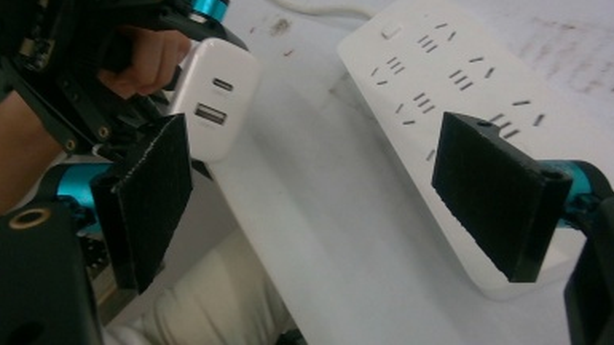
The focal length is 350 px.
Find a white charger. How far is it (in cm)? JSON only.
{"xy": [219, 82], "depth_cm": 13.5}
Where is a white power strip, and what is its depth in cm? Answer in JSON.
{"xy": [429, 67], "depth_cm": 23.1}
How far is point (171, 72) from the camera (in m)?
0.25
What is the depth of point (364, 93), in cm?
25.4
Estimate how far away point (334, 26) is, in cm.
35.7
